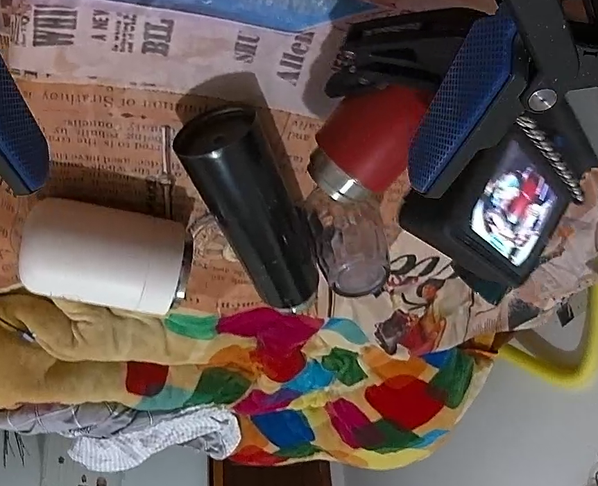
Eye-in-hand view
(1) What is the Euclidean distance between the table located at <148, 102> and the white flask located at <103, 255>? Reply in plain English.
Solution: Around 12.0 cm, point to point.
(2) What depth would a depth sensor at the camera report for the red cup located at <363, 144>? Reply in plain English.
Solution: Maybe 25.5 cm.
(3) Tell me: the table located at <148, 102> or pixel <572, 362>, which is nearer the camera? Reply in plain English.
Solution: The table located at <148, 102>, I think.
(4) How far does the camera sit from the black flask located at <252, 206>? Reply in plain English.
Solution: That's 30.3 cm.
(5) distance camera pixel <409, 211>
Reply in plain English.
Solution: Around 17.0 cm.
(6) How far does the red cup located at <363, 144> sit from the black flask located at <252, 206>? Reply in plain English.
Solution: It's about 9.3 cm.
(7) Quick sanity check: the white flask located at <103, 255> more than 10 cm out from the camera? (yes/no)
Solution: Yes.
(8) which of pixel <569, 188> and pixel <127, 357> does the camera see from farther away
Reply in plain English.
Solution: Pixel <127, 357>.
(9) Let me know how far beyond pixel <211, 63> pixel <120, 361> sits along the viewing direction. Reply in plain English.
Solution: About 41.7 cm further away.
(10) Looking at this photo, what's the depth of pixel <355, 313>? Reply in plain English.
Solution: Somewhere near 65.5 cm.
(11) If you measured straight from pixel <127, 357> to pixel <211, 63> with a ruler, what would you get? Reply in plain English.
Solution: About 53.7 cm.
